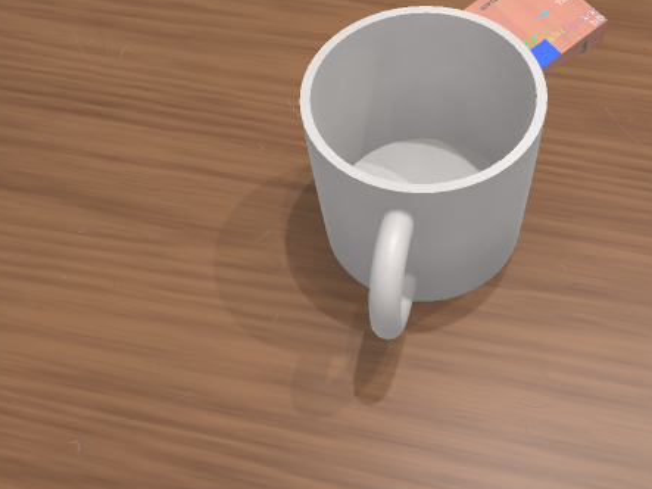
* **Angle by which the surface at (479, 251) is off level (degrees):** 88
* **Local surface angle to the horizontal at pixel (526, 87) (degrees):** 89
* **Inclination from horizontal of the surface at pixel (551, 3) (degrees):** 12
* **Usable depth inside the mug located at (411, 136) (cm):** 6
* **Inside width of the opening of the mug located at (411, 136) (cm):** 7
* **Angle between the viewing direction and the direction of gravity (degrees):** 34
